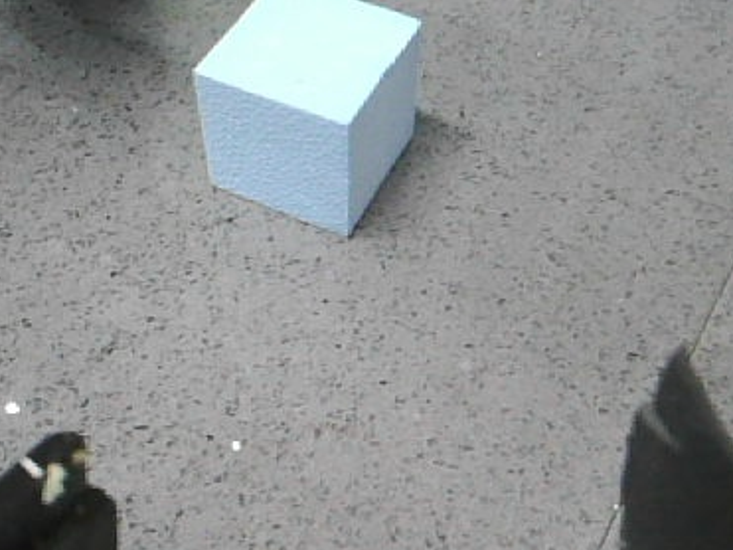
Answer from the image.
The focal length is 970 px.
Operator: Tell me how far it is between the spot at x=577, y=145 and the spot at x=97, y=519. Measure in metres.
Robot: 0.311 metres
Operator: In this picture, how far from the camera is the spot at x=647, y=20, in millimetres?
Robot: 436 millimetres
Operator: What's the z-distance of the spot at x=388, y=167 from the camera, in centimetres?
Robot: 36.9 centimetres
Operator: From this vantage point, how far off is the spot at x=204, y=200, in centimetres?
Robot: 36.6 centimetres
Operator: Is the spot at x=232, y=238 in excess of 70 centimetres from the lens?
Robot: no
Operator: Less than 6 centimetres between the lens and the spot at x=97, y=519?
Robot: no
